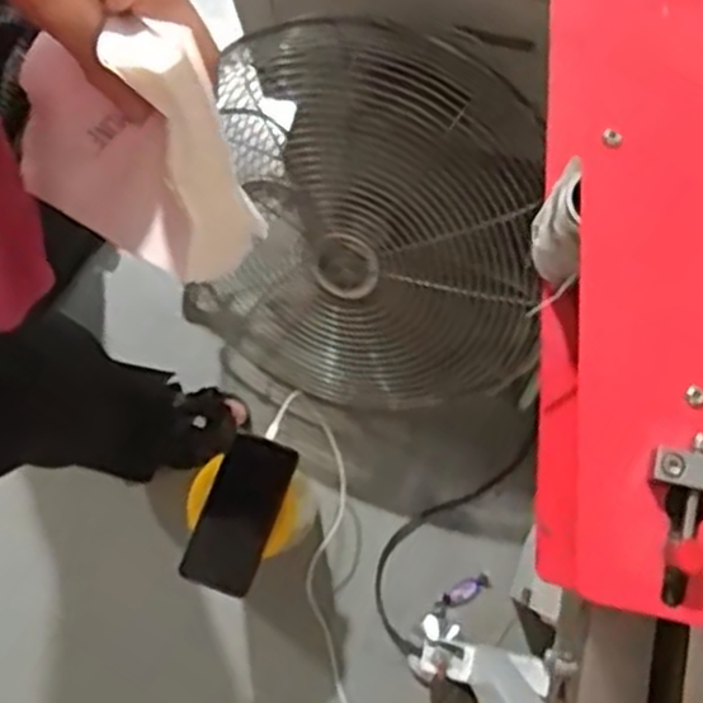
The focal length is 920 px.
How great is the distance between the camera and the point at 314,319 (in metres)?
1.12

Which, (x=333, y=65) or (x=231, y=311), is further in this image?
(x=231, y=311)

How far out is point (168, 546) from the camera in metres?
1.29

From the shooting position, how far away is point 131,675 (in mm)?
1272

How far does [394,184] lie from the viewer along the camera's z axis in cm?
96.7

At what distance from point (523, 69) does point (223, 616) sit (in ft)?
2.63

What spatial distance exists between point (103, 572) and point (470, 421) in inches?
20.78

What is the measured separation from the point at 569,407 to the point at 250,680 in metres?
0.87

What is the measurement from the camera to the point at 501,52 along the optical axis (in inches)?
39.40

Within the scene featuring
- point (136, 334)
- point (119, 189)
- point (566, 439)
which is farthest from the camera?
point (136, 334)

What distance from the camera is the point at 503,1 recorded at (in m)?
0.90

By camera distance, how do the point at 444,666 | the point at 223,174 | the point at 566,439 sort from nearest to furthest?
the point at 223,174
the point at 566,439
the point at 444,666

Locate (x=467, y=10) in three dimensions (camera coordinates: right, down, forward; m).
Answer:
(0.120, -0.354, 0.927)

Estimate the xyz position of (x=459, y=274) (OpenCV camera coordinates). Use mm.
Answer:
(116, -82, 973)

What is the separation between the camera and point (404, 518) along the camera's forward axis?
1286mm

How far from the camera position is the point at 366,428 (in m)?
1.31

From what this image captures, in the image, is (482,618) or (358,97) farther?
(482,618)

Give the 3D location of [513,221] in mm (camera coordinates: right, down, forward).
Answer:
(165, -132, 921)

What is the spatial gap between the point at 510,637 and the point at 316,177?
65.9 cm

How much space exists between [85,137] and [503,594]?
0.97 metres

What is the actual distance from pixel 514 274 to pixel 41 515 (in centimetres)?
70.7

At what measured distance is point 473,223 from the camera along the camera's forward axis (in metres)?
0.93

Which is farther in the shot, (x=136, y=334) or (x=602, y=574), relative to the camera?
(x=136, y=334)
